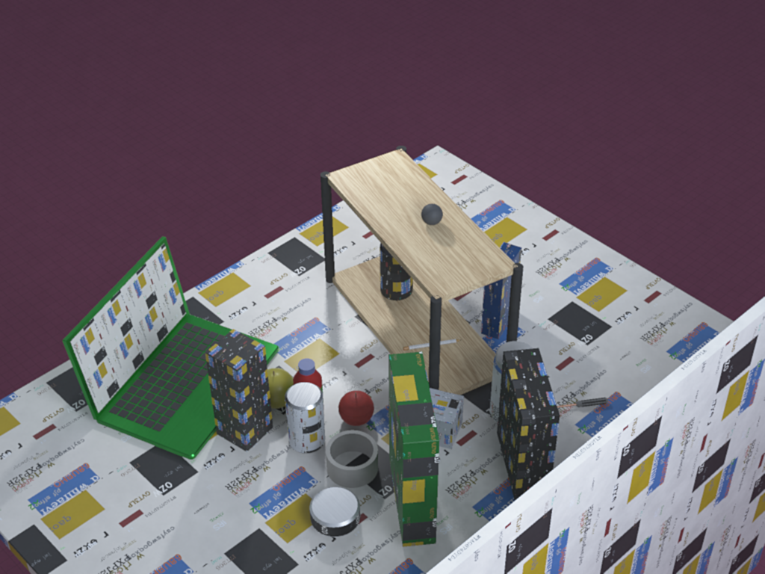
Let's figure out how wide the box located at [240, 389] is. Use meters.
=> 0.10 m
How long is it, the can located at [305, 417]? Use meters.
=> 0.13 m
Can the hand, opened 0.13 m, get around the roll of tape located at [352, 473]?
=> yep
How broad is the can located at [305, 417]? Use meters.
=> 0.06 m
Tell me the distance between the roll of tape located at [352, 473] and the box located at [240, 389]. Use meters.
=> 0.24 m
